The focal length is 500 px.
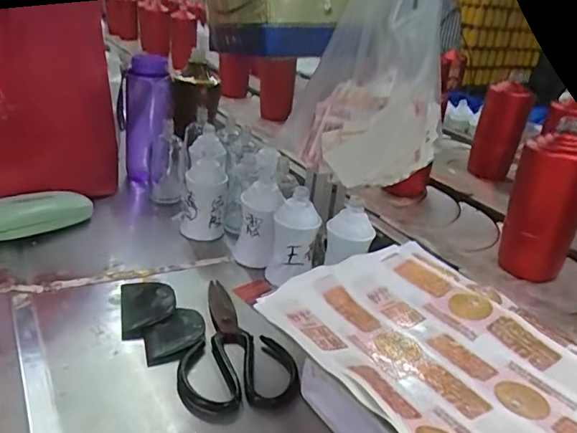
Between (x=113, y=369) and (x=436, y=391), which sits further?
(x=113, y=369)

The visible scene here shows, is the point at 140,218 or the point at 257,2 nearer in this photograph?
the point at 257,2

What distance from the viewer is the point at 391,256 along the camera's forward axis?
0.56 metres

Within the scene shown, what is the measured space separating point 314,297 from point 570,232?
1.145 feet

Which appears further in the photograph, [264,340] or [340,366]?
[264,340]

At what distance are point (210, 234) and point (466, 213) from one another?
404mm

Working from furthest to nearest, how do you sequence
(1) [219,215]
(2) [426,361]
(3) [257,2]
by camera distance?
(1) [219,215] > (3) [257,2] > (2) [426,361]

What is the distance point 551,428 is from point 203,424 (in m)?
0.27

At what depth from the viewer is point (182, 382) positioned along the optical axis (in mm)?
434

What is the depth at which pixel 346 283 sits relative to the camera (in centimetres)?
51.6

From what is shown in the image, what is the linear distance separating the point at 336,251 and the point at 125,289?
239mm

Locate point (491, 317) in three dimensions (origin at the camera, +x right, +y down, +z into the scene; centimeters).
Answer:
(19.3, 9.6, 47.7)

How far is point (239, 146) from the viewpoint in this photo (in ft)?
2.60

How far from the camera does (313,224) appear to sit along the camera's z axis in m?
0.58

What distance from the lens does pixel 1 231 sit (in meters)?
0.57

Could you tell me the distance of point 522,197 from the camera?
0.61m

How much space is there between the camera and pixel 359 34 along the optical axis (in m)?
0.49

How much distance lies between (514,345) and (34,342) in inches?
16.85

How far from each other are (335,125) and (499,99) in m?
0.50

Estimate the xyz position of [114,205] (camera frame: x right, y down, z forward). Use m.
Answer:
(-0.255, -0.016, 0.734)

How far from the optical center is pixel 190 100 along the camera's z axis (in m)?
0.89

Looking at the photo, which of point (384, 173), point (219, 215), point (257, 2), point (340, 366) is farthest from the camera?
point (219, 215)

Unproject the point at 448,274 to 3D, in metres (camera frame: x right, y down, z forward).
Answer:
(0.170, 0.061, 0.534)
